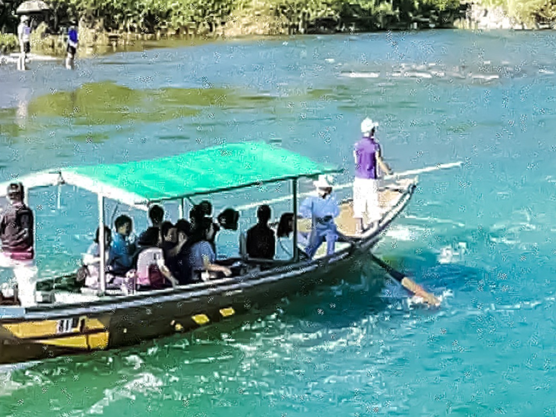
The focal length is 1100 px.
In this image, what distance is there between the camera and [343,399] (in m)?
14.4

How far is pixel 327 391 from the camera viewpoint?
577 inches

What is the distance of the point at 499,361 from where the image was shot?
15.7 metres

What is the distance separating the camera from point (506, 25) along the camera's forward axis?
195 feet

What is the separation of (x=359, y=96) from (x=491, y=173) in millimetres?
11648

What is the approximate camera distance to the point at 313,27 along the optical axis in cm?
5873

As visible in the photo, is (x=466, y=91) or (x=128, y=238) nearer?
(x=128, y=238)

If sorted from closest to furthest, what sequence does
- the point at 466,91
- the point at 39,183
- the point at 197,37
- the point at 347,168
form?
the point at 39,183, the point at 347,168, the point at 466,91, the point at 197,37

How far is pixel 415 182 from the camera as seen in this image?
20.9 meters

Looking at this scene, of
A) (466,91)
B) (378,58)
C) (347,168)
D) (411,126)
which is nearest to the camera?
(347,168)

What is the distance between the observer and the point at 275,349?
52.0 ft

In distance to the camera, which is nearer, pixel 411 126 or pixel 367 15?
pixel 411 126

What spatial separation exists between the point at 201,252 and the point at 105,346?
1959 millimetres

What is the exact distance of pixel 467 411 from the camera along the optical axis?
1422 centimetres

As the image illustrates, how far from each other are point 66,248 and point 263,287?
5749mm

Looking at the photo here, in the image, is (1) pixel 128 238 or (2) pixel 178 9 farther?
(2) pixel 178 9

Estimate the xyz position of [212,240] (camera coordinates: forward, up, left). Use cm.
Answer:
(1648, -48, 97)

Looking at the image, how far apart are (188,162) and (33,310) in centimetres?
395

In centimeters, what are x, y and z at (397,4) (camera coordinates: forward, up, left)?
(6144, 1148, -672)

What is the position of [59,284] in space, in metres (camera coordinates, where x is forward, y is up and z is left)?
(15.92, -1.09, 3.14)

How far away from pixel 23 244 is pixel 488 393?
21.4ft

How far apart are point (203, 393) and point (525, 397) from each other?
4.25 m

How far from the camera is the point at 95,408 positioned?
14.1 m
